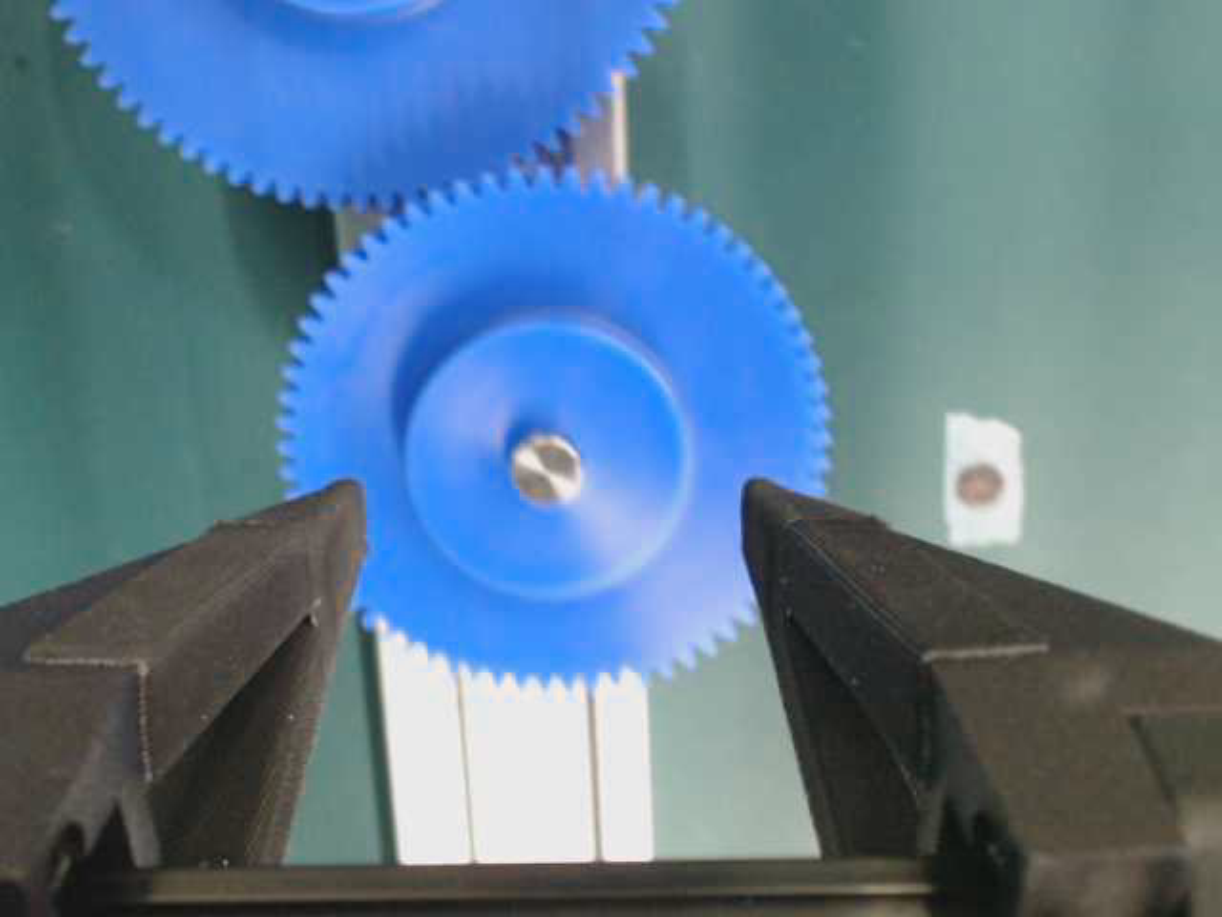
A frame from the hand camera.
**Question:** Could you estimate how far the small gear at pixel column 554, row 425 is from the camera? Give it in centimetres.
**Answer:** 21.4cm

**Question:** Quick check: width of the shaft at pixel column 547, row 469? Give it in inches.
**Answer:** 0.5in

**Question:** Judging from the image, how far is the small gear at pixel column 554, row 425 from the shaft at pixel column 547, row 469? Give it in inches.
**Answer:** 0.3in

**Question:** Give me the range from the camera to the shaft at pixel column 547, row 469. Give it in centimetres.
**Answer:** 21.3cm

